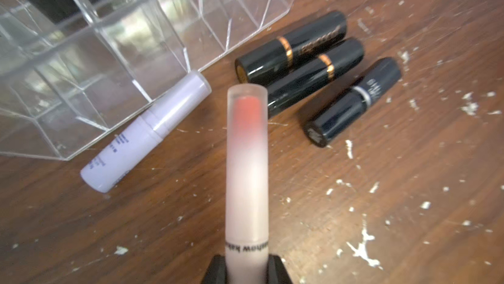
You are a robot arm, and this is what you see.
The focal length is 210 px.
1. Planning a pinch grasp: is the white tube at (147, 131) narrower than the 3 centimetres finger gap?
Yes.
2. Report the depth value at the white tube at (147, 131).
0.114 metres.
